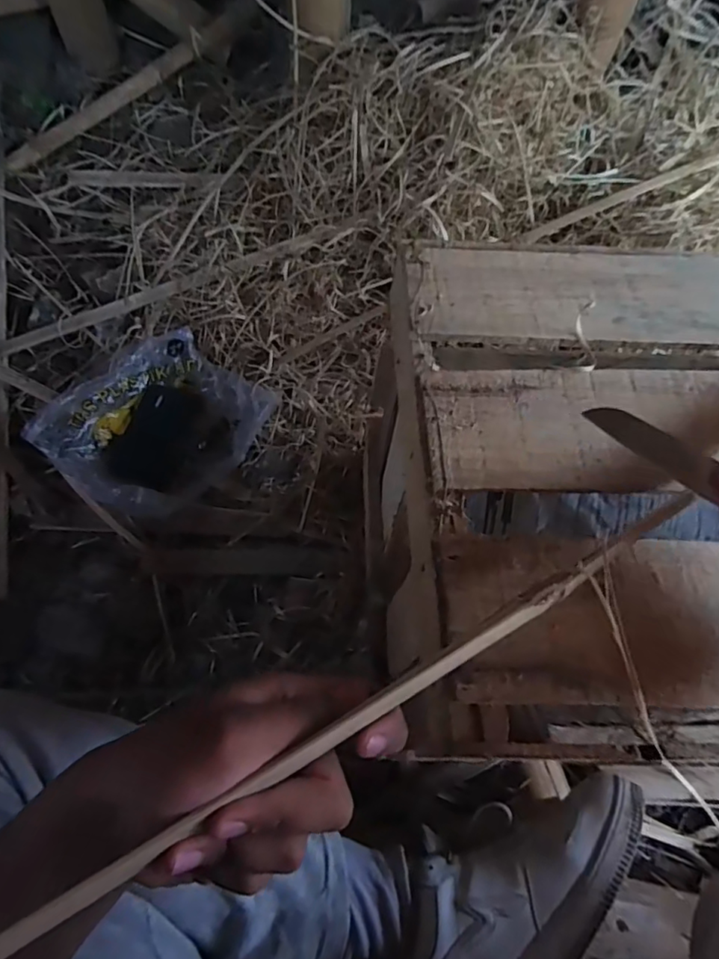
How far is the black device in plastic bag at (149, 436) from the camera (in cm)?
71.6
